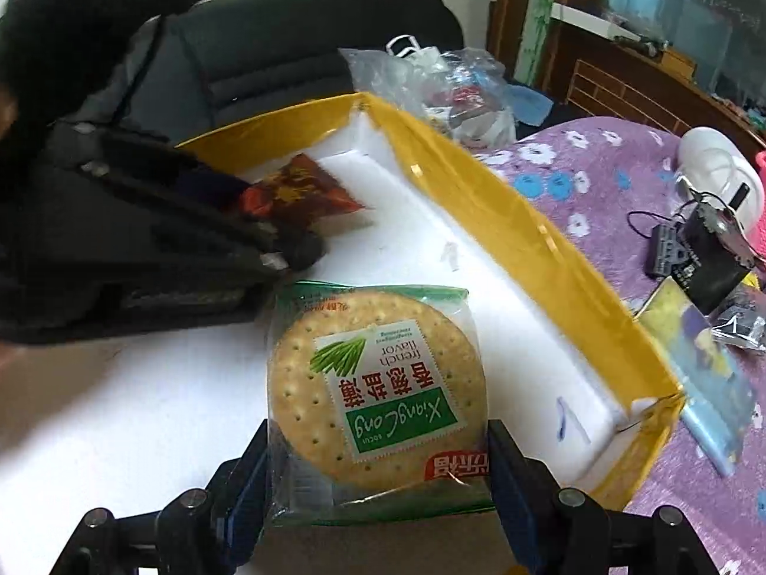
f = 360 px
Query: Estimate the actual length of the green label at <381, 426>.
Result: About 3 centimeters
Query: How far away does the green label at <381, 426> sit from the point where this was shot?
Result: About 10 centimeters
